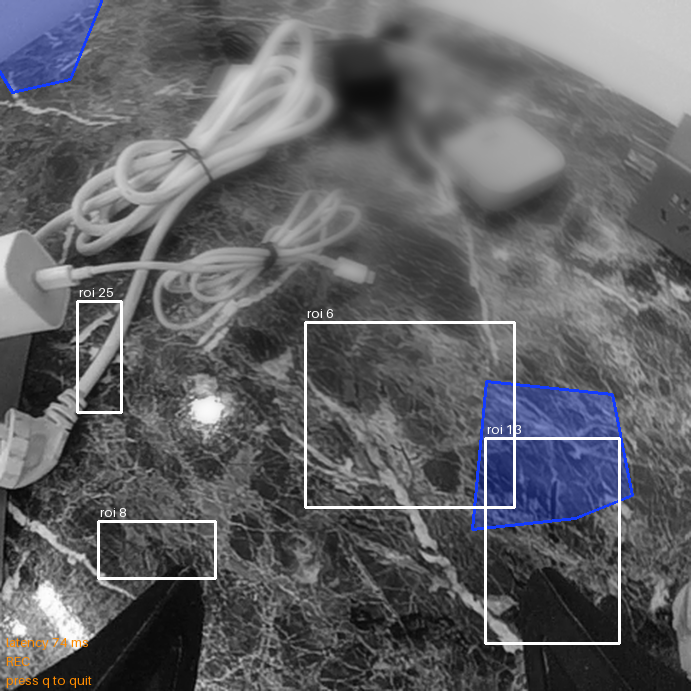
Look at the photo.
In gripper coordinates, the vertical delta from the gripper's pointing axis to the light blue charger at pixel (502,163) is 0.070 m up.
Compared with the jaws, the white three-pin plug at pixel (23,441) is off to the left.
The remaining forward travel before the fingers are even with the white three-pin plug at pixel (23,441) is 0.076 m.
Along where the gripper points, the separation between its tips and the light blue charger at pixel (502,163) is 0.215 m.
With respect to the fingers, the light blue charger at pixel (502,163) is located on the right.
